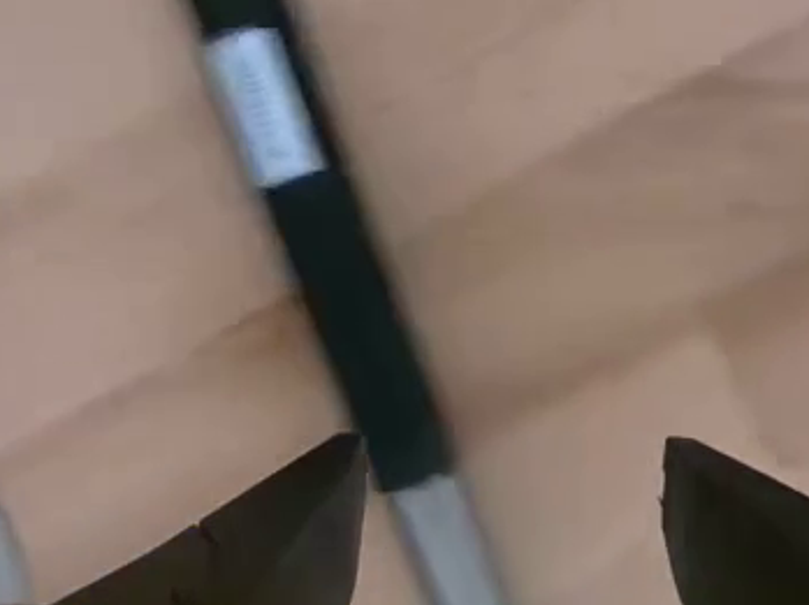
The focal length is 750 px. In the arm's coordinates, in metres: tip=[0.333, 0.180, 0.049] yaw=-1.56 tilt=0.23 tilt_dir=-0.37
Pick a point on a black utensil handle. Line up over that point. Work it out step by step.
Black utensil handle: at (263, 77)
Spot straight below the gripper: (479, 383)
Gap right in the image ~ -0.042 m
Gap up in the image ~ 0.061 m
Image right, in the arm's axes = (cos(yaw), sin(yaw)) = (cos(-1.56), sin(-1.56)) = (0.011, -1.000)
Image up, in the arm's axes = (-sin(yaw), cos(yaw)) = (1.000, 0.011)
Move = gap right * image right + gap up * image up = -0.042 * (0.011, -1.000) + 0.061 * (1.000, 0.011) = (0.061, 0.043) m
New position = tip + move = (0.333, 0.180) + (0.061, 0.043) = (0.394, 0.223) m
Distance to move = sqrt(0.061**2 + 0.043**2) = 0.075 m
Lined up before moving (within 0.02 m)? 0.075 >= 0.02, so no
